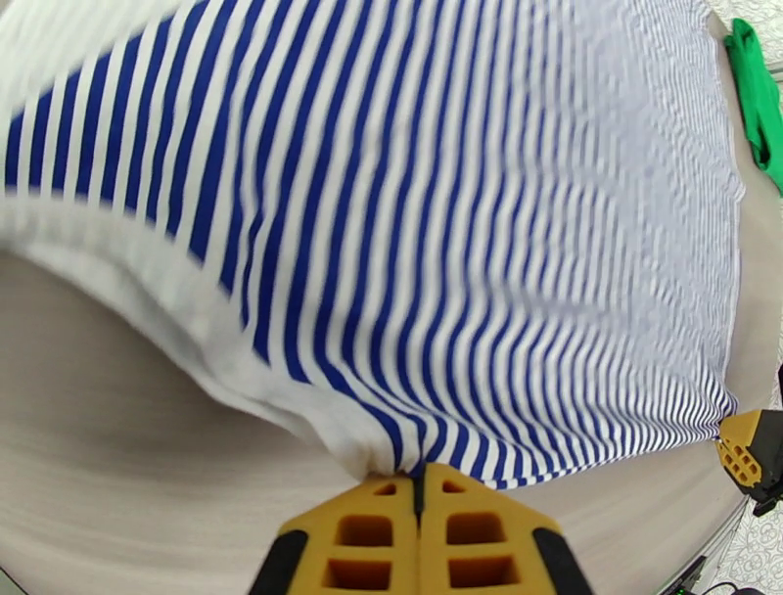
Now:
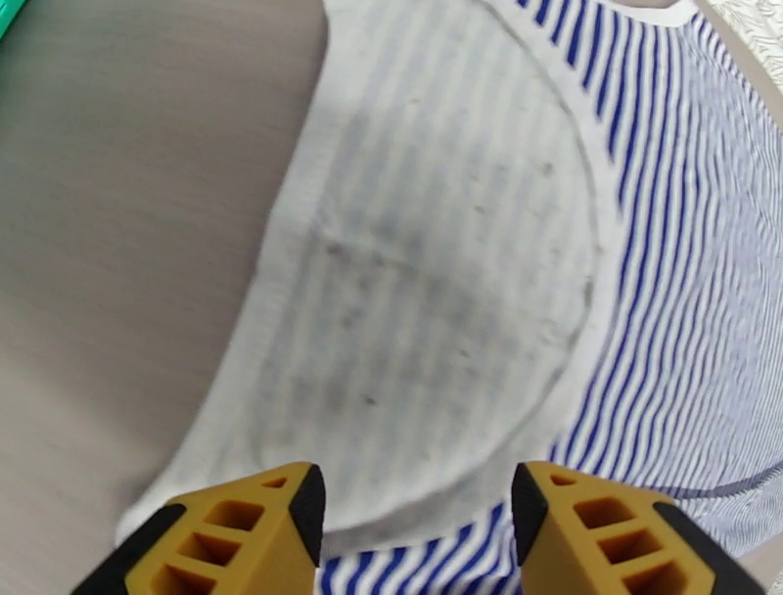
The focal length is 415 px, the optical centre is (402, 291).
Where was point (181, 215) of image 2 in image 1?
out of view
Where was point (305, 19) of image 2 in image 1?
out of view
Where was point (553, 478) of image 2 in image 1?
on the gripper
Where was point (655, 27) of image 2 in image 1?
out of view
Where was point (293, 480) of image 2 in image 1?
on the gripper
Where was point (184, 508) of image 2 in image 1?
on the gripper
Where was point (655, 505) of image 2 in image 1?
on the gripper
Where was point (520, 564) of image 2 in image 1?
on the gripper
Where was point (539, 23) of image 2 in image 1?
out of view
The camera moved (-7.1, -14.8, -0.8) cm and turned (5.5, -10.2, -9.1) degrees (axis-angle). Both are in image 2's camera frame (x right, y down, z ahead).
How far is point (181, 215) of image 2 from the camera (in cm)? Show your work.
In image 1: out of view, so can't triangulate
Depth by eye ≈ 9.9 cm
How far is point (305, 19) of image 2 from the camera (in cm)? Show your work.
In image 1: out of view, so can't triangulate
Depth by eye ≈ 10.9 cm
